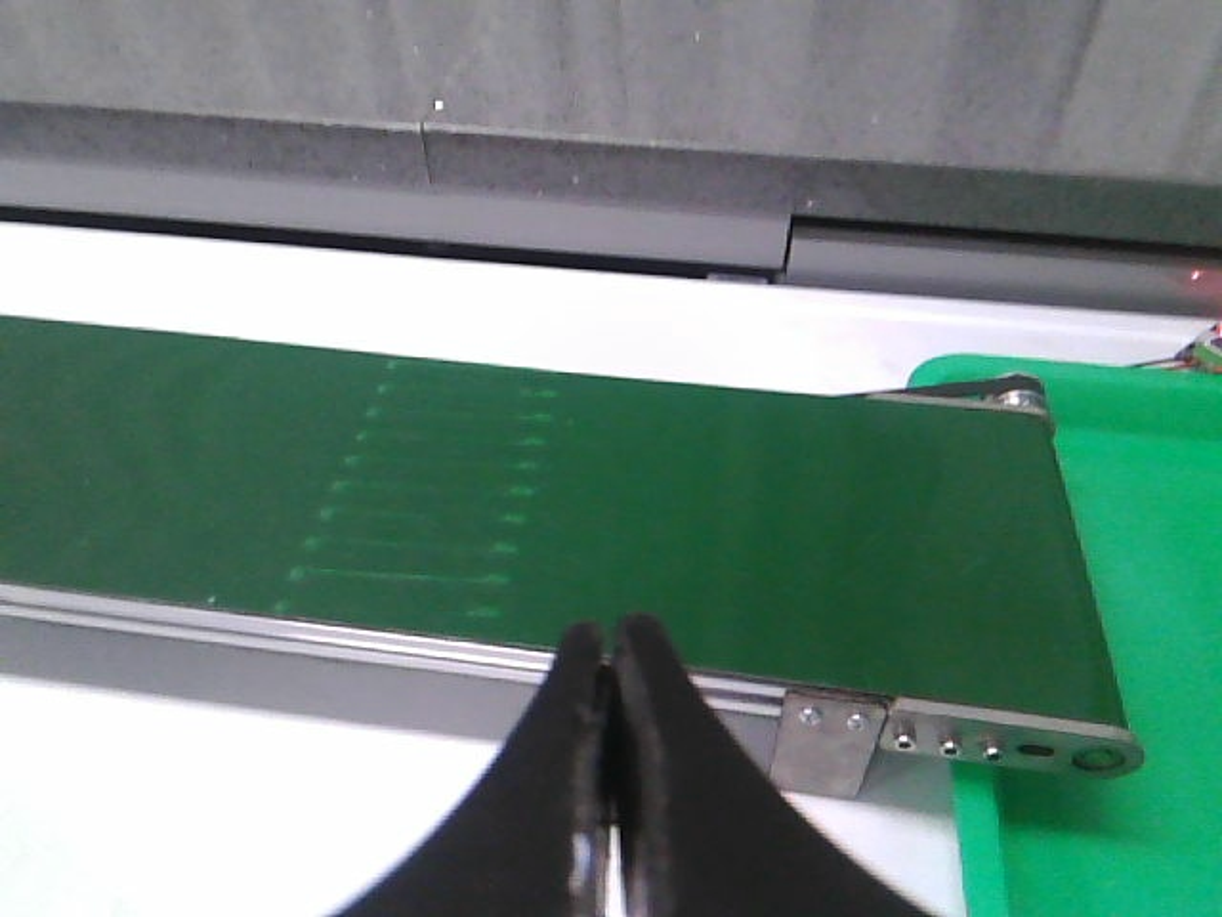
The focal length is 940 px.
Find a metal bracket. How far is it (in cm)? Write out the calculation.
Location: (829, 730)
Edge pixels: (777, 733), (872, 751)
Size in pixels = √((872 − 777)² + (751 − 733)²) = 97 px
Physical size ≈ 3.3 cm
Distance = focal length × physical size ÷ size in pixels = 940 × 3.3 ÷ 97 = 32.0 cm
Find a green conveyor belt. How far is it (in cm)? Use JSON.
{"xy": [846, 543], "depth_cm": 36.0}
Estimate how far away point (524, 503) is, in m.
0.374
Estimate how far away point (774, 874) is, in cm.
6.4
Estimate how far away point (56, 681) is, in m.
0.395
